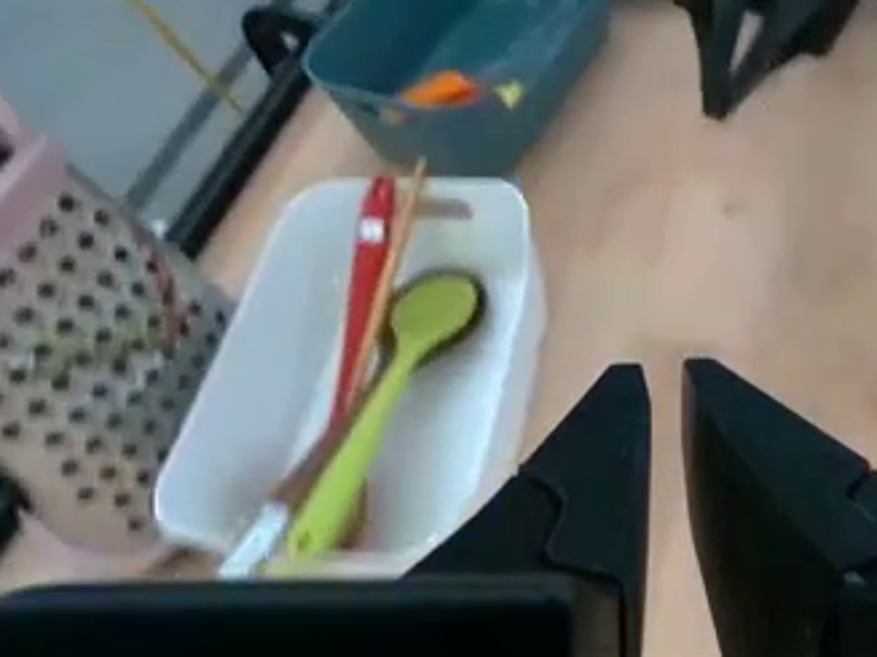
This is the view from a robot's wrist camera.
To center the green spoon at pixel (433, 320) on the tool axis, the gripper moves 8.5 cm left and 14.0 cm down.
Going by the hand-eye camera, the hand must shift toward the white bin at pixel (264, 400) down.
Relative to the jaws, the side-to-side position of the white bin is 16.5 cm left.
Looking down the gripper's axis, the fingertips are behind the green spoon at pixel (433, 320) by 32.0 cm.
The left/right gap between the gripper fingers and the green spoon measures 8.5 cm left.
